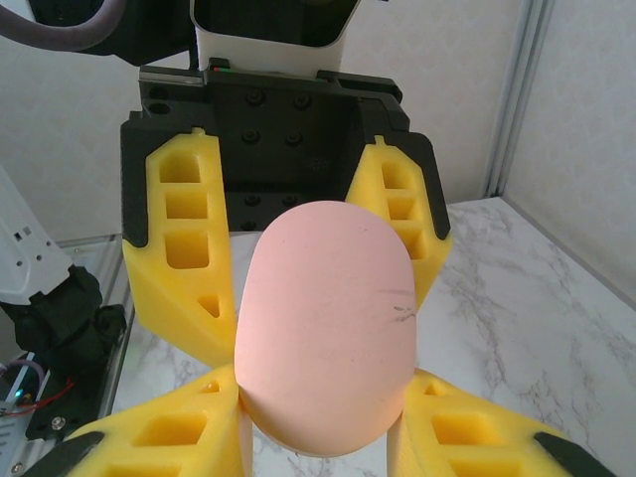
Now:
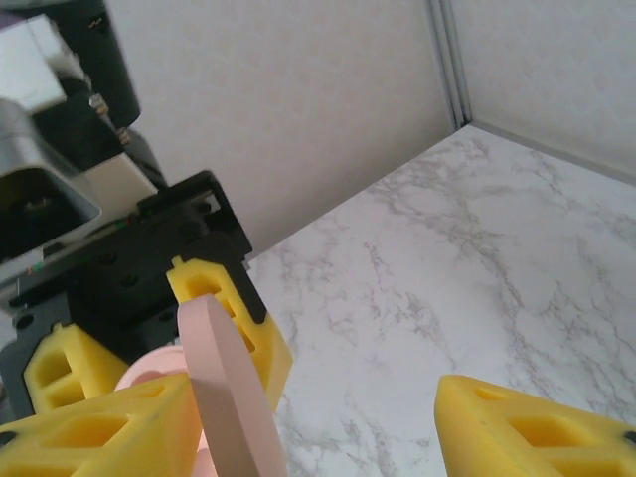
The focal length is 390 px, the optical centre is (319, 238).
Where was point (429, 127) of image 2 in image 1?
[462, 184]
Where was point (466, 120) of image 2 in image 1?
[497, 192]
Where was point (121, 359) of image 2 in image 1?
moved
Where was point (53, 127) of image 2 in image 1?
moved
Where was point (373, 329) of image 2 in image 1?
hidden
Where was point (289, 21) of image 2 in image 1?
[387, 29]
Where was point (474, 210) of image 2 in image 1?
[483, 275]
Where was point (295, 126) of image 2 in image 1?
hidden
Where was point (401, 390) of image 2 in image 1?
hidden
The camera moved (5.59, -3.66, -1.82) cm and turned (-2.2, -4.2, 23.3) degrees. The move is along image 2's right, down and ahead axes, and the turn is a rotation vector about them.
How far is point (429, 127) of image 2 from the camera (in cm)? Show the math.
Same point in image 1: (462, 184)
Lens distortion: small
With the camera's turn undone = (462, 184) rotated by (2.2, 4.2, -23.3) degrees = (458, 107)
Disparity in x = 458 − 429 = 29 px
Pixels from centre = 458 − 319 = 139 px
Depth = (focal length × move right − pixels from centre × move ahead) / disparity = (390 × 5.59 − 139 × (-1.82)) / 29 = (2180.1 − (-252.98)) / 29 = 2433.08 / 29 = 83.9 cm
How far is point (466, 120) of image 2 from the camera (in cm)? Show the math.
Same point in image 1: (497, 192)
Lens distortion: small
With the camera's turn undone = (497, 192) rotated by (2.2, 4.2, -23.3) degrees = (496, 100)
Disparity in x = 496 − 466 = 30 px
Pixels from centre = 496 − 319 = 177 px
Depth = (focal length × move right − pixels from centre × move ahead) / disparity = (390 × 5.59 − 177 × (-1.82)) / 30 = (2180.1 − (-322.14)) / 30 = 2502.24 / 30 = 83.4 cm
